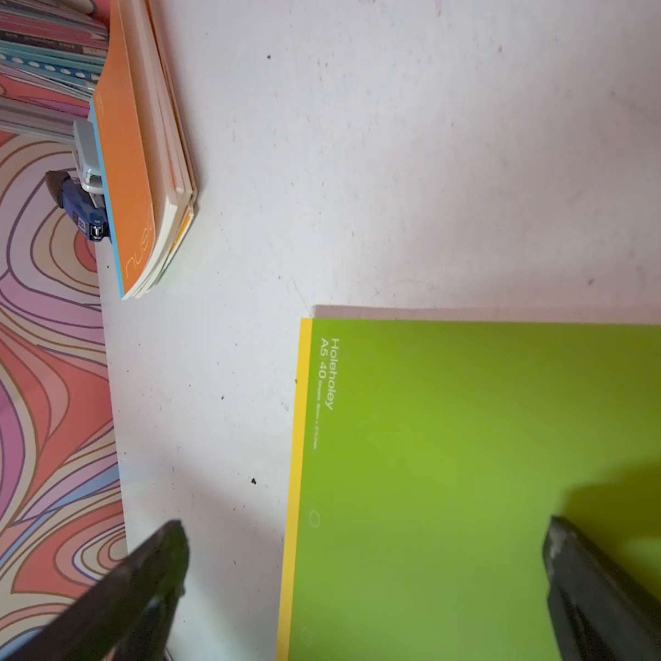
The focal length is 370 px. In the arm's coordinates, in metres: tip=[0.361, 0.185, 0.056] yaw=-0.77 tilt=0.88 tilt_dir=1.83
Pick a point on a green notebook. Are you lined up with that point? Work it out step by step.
Green notebook: pixel (465, 430)
Where the gripper would land if lowered straight down: (459, 490)
Error right in the image ≈ 0.002 m
Error up in the image ≈ 0.018 m
Image right, in the arm's axes = (cos(yaw), sin(yaw)) = (cos(-0.77), sin(-0.77)) = (0.718, -0.696)
Image up, in the arm's axes = (-sin(yaw), cos(yaw)) = (0.696, 0.718)
Move = error right × image right + error up × image up = 0.002 × (0.718, -0.696) + 0.018 × (0.696, 0.718) = (0.014, 0.012) m
Target = tip + move = (0.361, 0.185) + (0.014, 0.012) = (0.375, 0.197) m
Distance to move = √(0.014² + 0.012²) = 0.018 m
Lined up (within 0.02 m)? 0.018 < 0.02, so yes
